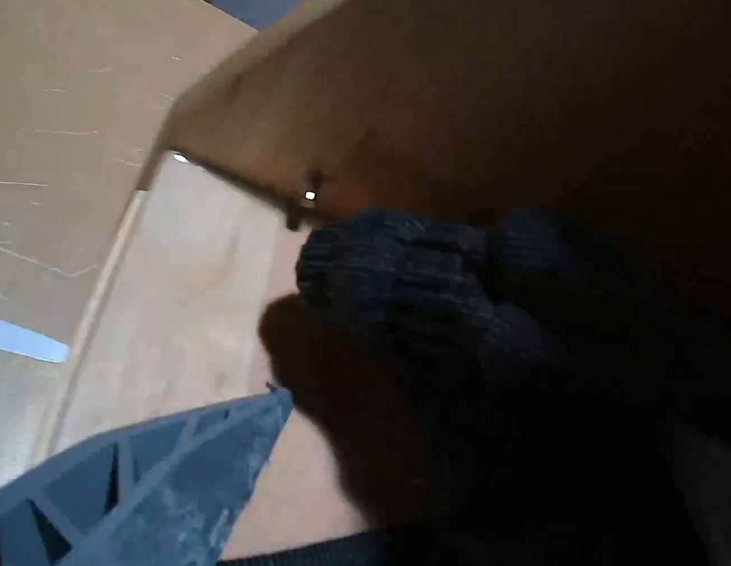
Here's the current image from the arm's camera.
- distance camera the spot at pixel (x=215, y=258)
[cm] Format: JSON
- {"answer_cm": 14.5}
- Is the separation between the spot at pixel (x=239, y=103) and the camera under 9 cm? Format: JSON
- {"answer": false}
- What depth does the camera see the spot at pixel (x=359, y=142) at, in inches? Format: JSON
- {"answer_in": 5.9}
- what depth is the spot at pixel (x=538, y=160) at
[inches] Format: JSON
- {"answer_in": 5.9}
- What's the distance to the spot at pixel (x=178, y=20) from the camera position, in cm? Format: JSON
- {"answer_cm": 45.4}
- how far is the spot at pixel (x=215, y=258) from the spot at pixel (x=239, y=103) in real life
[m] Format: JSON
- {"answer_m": 0.040}
